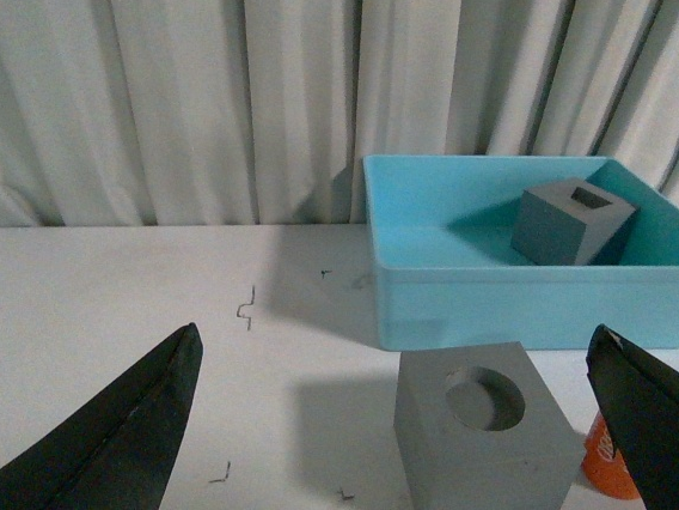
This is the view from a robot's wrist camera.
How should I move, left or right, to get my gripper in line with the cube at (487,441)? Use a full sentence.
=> Relative to the end effector, the cube at (487,441) falls on the right.
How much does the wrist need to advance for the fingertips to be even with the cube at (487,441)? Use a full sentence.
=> The approach-axis offset between the TCP and the cube at (487,441) is 100 millimetres.
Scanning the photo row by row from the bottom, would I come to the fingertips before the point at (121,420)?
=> No.
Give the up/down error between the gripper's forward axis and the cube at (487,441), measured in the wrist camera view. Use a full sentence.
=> In the gripper's frame, the cube at (487,441)'s up/down displacement from the approach line is 175 millimetres down.
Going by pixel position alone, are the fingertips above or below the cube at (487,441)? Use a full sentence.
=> The fingertips appear above the cube at (487,441) in the photo.
